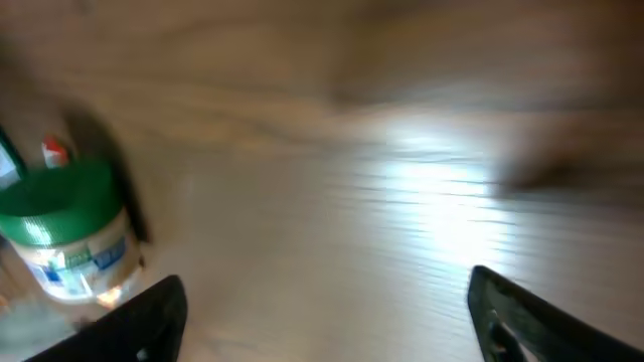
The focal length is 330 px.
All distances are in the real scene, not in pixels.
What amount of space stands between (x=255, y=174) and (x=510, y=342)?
0.389 feet

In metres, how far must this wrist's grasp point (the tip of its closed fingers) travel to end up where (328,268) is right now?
0.073

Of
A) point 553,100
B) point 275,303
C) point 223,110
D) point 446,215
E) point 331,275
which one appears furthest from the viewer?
point 275,303

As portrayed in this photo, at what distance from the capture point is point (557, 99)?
8.4 centimetres

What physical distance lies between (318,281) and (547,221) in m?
0.112

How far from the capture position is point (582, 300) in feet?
0.354

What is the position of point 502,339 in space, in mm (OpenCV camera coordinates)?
(47, 41, 82)

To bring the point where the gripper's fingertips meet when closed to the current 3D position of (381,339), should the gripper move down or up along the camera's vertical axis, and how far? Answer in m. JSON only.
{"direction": "down", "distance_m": 0.051}

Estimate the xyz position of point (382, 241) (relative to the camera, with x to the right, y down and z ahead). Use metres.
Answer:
(0.027, 0.027, 0.139)

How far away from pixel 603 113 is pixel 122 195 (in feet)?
0.908

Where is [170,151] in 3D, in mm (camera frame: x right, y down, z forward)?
(-84, -16, 185)

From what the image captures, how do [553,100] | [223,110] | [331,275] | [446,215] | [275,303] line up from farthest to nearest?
[275,303] → [331,275] → [223,110] → [446,215] → [553,100]

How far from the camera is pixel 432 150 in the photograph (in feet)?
0.355

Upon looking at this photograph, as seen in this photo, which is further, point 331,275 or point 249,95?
point 331,275

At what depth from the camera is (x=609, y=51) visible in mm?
75

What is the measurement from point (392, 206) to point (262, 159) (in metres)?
0.063

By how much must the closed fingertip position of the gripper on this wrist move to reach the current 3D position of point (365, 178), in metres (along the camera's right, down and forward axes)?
(0.018, -0.035, 0.033)

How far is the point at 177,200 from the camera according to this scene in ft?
0.686

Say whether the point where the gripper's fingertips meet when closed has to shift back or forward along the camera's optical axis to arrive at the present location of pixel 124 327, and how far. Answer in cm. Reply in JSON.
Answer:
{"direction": "back", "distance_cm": 2.7}

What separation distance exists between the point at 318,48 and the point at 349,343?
16.4 cm

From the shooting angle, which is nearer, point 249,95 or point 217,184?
point 249,95

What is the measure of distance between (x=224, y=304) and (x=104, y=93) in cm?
16.9

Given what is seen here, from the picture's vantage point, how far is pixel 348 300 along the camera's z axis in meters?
0.172

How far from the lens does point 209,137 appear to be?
6.35 inches

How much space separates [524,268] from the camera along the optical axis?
113 millimetres

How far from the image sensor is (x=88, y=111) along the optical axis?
209mm

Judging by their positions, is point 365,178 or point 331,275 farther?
point 331,275
